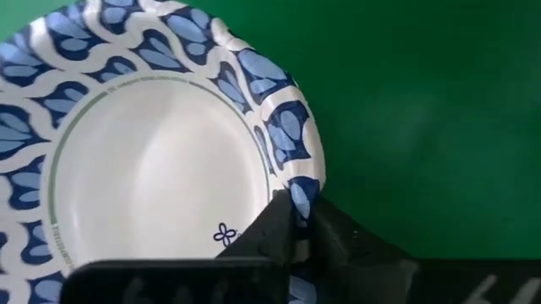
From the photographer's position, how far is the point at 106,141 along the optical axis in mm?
150

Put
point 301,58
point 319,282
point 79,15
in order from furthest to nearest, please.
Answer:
1. point 301,58
2. point 79,15
3. point 319,282

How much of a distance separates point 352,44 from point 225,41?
0.065 meters

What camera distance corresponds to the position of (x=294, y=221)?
0.088 meters

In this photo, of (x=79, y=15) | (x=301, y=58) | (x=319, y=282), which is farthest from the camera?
(x=301, y=58)

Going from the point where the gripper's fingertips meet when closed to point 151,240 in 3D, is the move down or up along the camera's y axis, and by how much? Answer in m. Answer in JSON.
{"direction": "down", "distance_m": 0.027}

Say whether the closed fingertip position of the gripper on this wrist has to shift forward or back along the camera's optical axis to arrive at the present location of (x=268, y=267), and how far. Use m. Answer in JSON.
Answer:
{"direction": "back", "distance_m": 0.074}

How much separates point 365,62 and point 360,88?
0.042 ft

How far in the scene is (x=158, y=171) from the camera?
14.7 cm

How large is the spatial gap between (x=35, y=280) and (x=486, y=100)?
23.4 centimetres

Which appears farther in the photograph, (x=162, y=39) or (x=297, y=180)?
(x=162, y=39)

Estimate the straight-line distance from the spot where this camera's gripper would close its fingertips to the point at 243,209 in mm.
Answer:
38

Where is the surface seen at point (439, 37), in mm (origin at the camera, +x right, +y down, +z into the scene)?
(77, -54, 126)

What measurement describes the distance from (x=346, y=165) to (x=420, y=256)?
0.054 metres

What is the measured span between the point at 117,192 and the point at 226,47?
104 millimetres

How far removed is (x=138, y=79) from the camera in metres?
0.138

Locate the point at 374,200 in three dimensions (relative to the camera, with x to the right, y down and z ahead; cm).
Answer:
(4.9, 2.2, 13.2)

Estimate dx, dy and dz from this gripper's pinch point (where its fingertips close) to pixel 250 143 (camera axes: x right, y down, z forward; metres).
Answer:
(-0.021, -0.024, 0.024)

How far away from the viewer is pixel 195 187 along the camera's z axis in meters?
0.142

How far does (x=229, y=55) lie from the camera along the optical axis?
104 mm

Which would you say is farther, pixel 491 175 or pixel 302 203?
pixel 491 175

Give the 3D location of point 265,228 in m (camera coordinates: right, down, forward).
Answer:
(-0.002, 0.020, 0.073)

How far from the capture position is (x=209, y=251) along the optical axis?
14.0 cm

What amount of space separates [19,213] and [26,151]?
3.2 centimetres

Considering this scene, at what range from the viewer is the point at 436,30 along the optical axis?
0.413ft

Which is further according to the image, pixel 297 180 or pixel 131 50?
pixel 131 50

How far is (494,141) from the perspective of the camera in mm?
122
